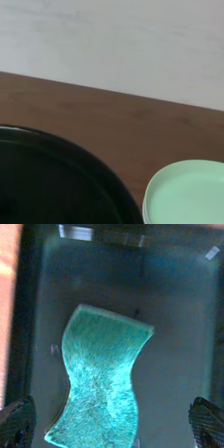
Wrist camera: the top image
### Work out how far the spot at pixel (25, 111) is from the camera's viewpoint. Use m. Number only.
0.483

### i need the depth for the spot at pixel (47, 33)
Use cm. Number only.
57.1

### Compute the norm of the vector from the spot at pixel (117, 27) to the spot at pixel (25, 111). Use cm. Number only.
23.6

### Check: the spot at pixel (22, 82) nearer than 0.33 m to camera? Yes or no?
no

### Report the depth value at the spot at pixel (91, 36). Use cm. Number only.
56.2

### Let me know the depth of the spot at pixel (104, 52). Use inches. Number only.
22.6

